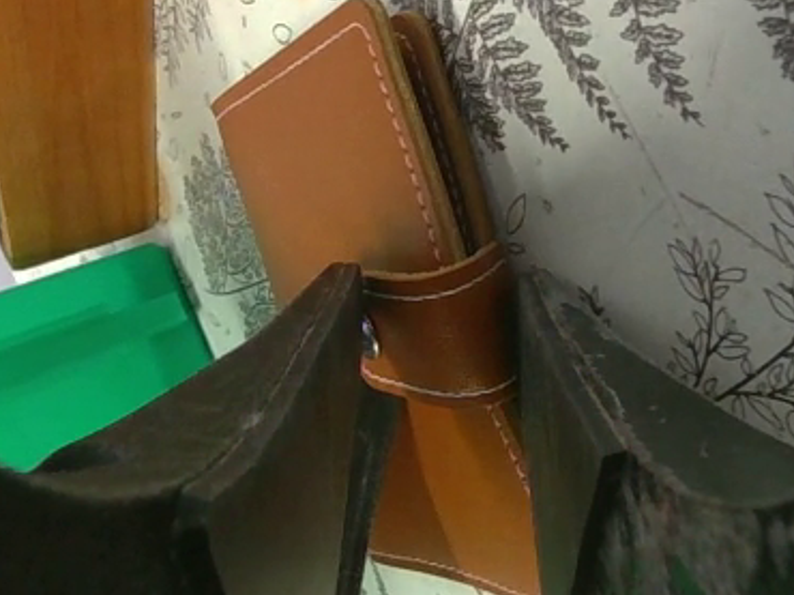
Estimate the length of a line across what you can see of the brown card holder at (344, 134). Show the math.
Physical size ≈ 10.5 cm
Edges: (309, 30), (497, 594)
Apparent size = √((497 − 309)² + (594 − 30)²) = 595 px
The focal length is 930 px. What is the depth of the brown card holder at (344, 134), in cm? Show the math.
Depth = focal length × physical size ÷ apparent size = 930 × 10.5 ÷ 595 = 16.4 cm
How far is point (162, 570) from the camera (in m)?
0.050
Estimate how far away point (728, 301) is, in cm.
11.9
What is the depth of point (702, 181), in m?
0.117
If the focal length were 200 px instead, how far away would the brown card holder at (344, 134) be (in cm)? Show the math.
Depth = focal length × physical size ÷ apparent size = 200 × 10.5 ÷ 595 = 3.5 cm
